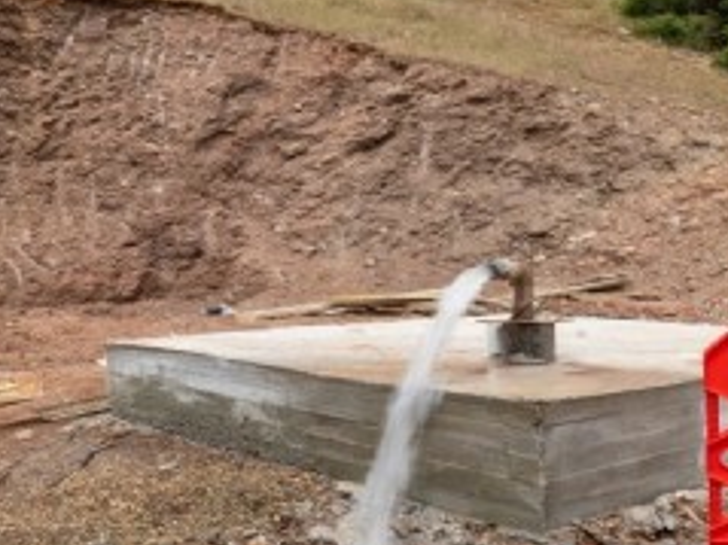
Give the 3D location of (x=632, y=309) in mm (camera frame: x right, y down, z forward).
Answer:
(2365, 323, 9992)

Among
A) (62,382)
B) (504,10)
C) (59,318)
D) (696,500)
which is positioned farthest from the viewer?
(504,10)

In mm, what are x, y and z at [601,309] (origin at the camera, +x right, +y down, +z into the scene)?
(2091, 322, 9971)

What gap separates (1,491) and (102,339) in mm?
4310

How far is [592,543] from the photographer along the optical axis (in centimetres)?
448

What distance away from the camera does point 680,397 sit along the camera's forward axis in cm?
484

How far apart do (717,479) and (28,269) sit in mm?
9131

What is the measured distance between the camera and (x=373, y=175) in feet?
40.8

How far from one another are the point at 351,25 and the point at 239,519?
9975mm

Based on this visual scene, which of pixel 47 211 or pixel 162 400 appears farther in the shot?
pixel 47 211

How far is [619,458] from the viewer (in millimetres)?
4620

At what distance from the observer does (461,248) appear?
1173 centimetres

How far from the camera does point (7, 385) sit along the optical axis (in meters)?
8.21

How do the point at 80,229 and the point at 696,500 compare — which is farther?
the point at 80,229

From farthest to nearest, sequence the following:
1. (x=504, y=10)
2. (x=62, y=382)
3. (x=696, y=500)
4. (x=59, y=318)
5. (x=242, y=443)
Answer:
1. (x=504, y=10)
2. (x=59, y=318)
3. (x=62, y=382)
4. (x=242, y=443)
5. (x=696, y=500)

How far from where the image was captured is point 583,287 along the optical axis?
1039 centimetres

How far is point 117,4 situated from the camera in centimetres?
1362

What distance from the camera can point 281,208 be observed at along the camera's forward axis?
40.8 feet

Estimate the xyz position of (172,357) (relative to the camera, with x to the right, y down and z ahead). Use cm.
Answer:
(-106, 47, 638)

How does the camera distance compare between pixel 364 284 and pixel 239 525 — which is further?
pixel 364 284

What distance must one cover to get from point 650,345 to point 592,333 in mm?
611

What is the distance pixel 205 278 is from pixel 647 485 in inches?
307

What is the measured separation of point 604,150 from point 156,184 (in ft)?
15.9
